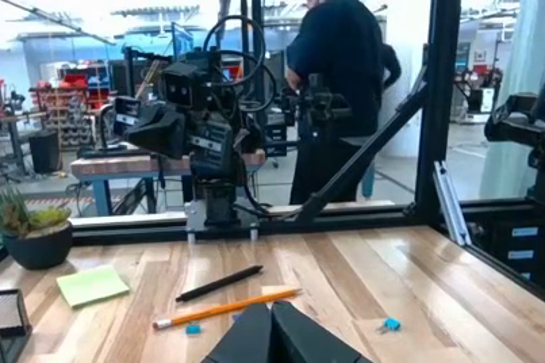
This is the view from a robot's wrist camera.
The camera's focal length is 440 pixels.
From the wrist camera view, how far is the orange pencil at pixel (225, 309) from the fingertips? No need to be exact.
That's about 40 centimeters.
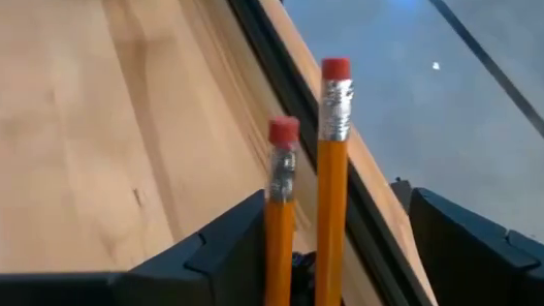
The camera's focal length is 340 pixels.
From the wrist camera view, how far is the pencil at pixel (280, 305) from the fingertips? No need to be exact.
That's about 4 centimeters.
